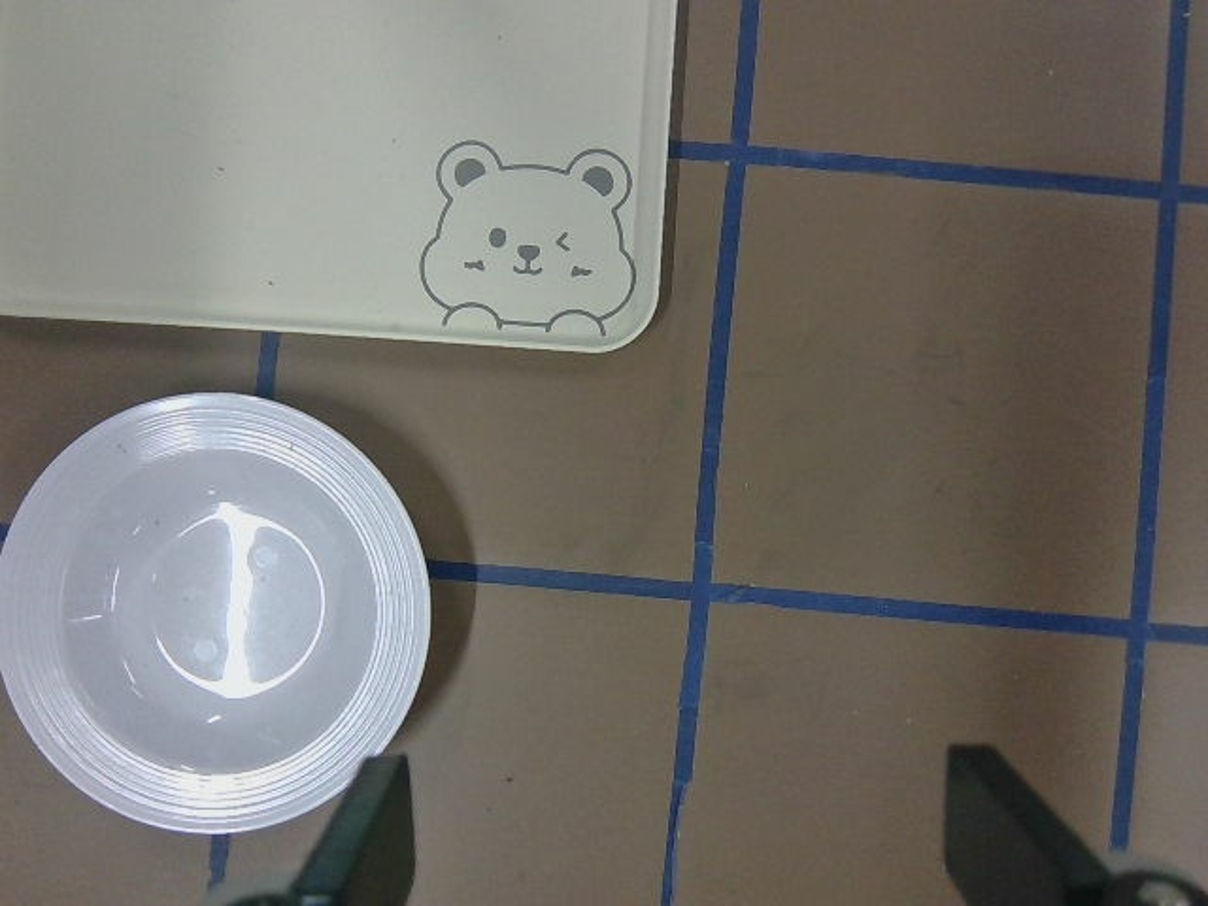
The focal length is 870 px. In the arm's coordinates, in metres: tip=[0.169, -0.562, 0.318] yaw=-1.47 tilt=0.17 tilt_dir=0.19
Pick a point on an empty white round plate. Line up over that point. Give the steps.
Empty white round plate: at (208, 661)
Where the gripper would land: (643, 606)
Offset right in the picture ≈ -0.234 m
Offset up in the picture ≈ -0.026 m
Picture right, in the arm's axes = (cos(yaw), sin(yaw)) = (cos(-1.47), sin(-1.47)) = (0.101, -0.995)
Picture up, in the arm's axes = (-sin(yaw), cos(yaw)) = (0.995, 0.101)
Move = offset right · picture right + offset up · picture up = -0.234 · (0.101, -0.995) + (-0.026) · (0.995, 0.101) = (-0.050, 0.230) m
Goal = tip + move = (0.169, -0.562) + (-0.050, 0.230) = (0.119, -0.332) m
Distance to move = √((-0.050)² + 0.230²) = 0.235 m
Already lined up (within 0.02 m)? 0.235 ≥ 0.02, so no
